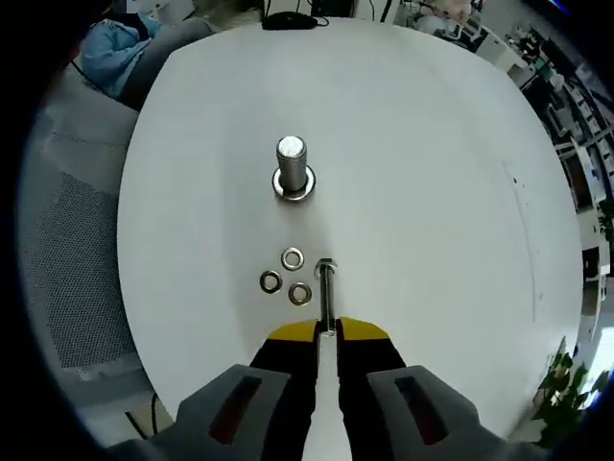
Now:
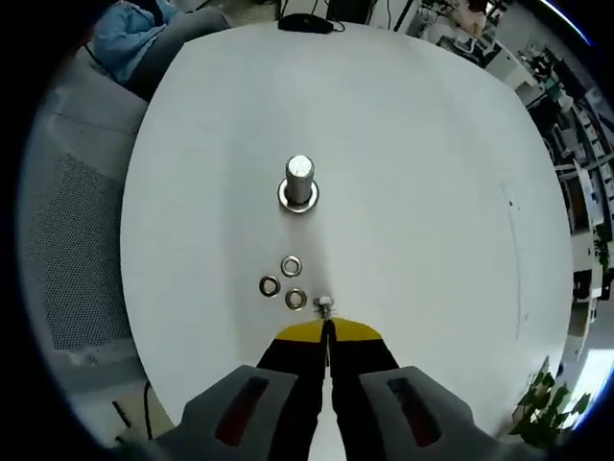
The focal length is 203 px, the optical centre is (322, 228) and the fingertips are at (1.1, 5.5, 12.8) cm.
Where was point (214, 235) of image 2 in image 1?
[210, 233]
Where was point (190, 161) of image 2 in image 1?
[182, 162]
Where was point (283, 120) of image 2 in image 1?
[273, 113]
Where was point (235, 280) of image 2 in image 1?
[236, 279]
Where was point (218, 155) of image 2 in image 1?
[210, 153]
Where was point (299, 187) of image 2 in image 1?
[293, 171]
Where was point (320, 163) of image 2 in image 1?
[316, 155]
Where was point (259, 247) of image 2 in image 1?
[257, 241]
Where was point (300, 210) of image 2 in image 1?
[297, 198]
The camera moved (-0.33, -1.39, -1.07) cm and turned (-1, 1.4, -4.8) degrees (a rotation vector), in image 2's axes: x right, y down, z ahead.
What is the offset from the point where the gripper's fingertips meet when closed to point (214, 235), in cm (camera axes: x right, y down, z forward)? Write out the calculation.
Match in image 1: (210, 233)
Lens distortion: too large to triangulate
Depth by eye ≈ 17.2 cm
Right of the camera ≈ -10.2 cm
Down from the camera ≈ 0.7 cm
From the fingertips = (right, down, depth) − fingertips = (-10.2, 0.7, 17.2) − (1.1, 5.5, 12.8) = (-11.3, -4.8, 4.4) cm
Between the fingers? no
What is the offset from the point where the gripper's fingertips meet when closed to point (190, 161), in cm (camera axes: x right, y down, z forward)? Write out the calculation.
Match in image 1: (182, 162)
Lens distortion: too large to triangulate
Depth by eye ≈ 18.2 cm
Right of the camera ≈ -14.7 cm
Down from the camera ≈ -7.4 cm
From the fingertips = (right, down, depth) − fingertips = (-14.7, -7.4, 18.2) − (1.1, 5.5, 12.8) = (-15.8, -12.9, 5.4) cm
Between the fingers? no
